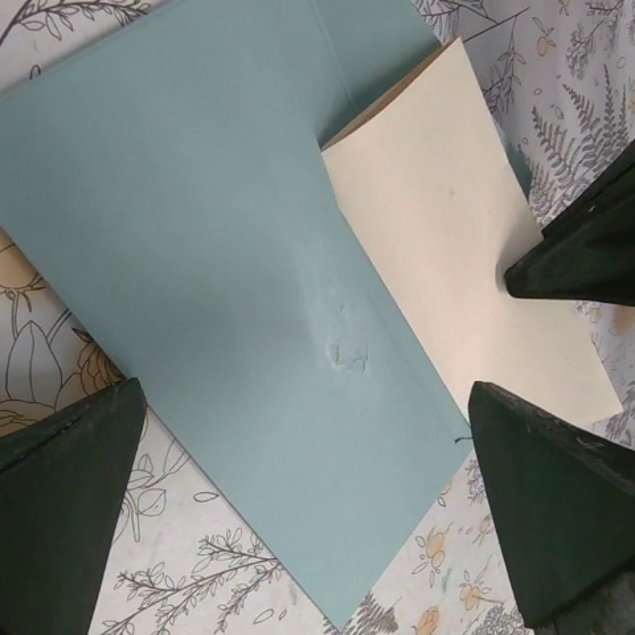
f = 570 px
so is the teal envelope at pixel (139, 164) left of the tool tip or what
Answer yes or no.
Yes
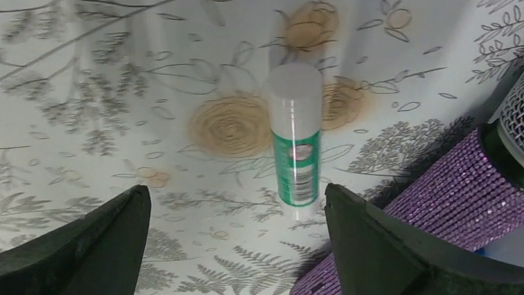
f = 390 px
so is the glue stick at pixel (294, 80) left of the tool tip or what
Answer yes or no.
No
